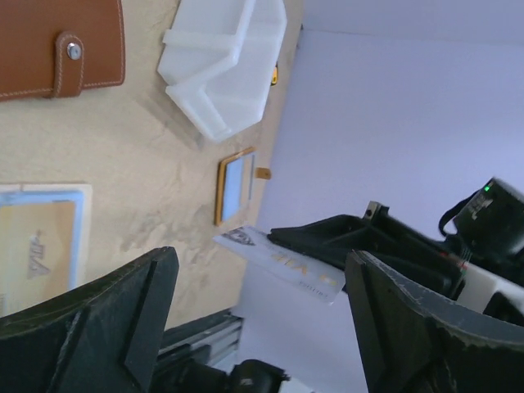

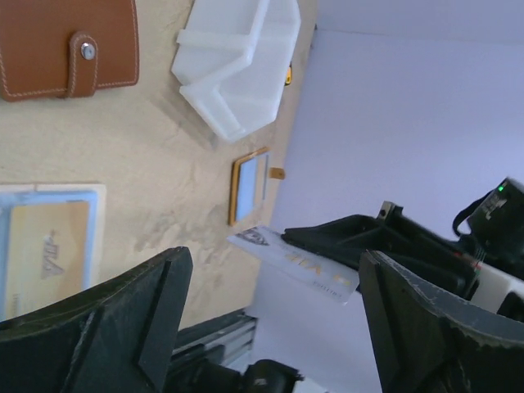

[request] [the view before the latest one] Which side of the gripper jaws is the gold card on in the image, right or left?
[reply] left
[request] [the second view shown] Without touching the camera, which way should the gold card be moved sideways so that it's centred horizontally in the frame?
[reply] right
